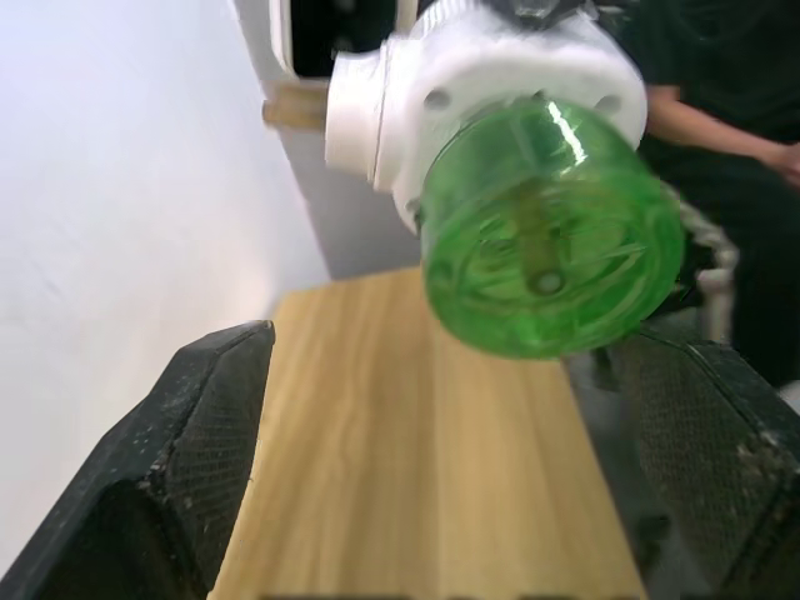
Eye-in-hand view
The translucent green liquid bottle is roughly 4.0 centimeters across.
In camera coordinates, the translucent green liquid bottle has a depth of 8.1 centimeters.
